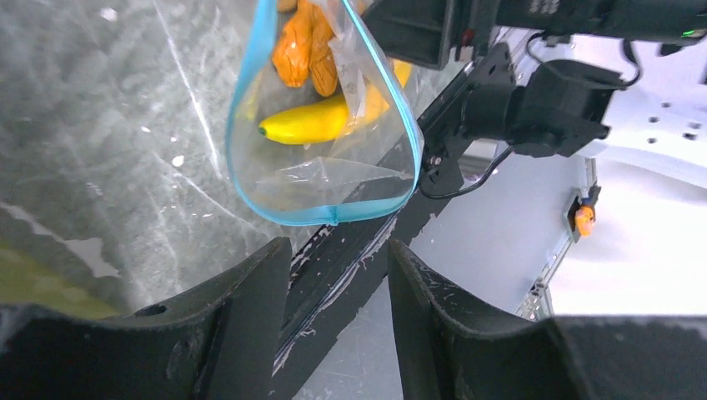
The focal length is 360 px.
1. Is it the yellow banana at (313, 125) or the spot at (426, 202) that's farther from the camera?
the spot at (426, 202)
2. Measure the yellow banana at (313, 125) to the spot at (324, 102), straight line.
approximately 1.0 inches
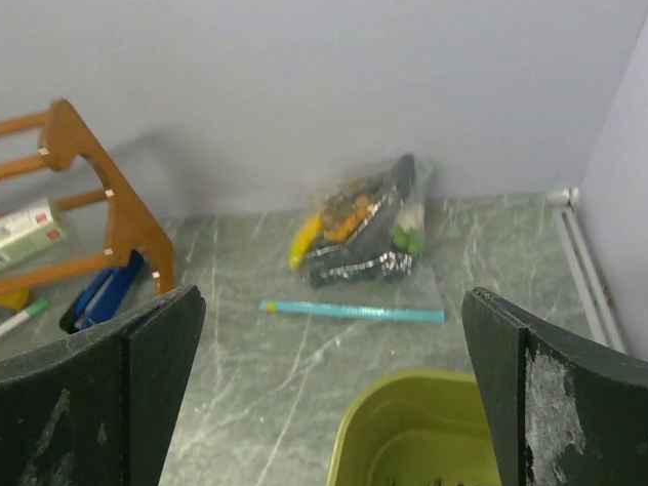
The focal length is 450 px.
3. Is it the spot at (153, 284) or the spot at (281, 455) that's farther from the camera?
the spot at (153, 284)
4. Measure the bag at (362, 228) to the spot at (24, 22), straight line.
approximately 20.0 inches
